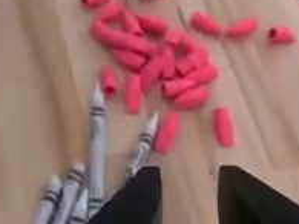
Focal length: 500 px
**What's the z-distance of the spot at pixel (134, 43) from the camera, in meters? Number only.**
0.336

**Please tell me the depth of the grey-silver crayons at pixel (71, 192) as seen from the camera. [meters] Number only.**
0.281

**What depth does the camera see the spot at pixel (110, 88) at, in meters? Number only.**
0.325

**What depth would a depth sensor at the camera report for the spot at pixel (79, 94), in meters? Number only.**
0.324

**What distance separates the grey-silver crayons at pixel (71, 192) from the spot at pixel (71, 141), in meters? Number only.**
0.036

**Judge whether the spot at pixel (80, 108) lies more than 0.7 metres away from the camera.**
No.

